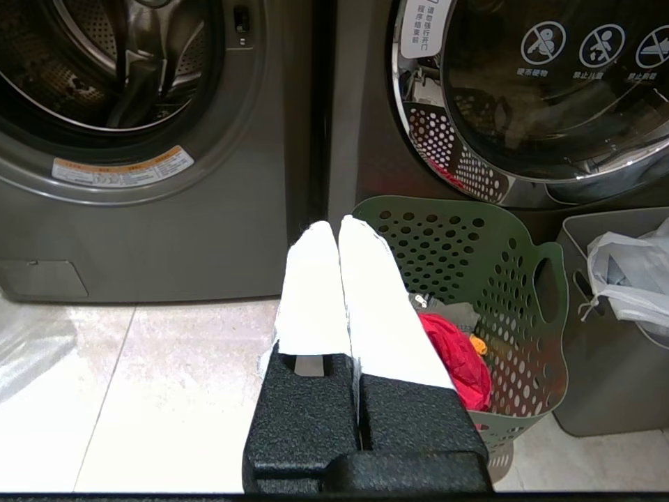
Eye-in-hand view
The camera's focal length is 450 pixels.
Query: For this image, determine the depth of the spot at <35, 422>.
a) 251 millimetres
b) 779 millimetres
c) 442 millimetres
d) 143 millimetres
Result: b
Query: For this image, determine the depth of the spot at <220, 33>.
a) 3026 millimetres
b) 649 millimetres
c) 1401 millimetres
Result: b
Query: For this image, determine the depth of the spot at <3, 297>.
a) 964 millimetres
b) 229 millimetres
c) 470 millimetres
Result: a
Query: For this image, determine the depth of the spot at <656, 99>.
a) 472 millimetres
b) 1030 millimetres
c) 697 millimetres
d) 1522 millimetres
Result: c
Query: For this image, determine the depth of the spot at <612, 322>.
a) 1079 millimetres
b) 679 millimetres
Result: b
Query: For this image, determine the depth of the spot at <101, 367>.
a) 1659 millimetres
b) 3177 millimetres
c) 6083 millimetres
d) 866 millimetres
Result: d
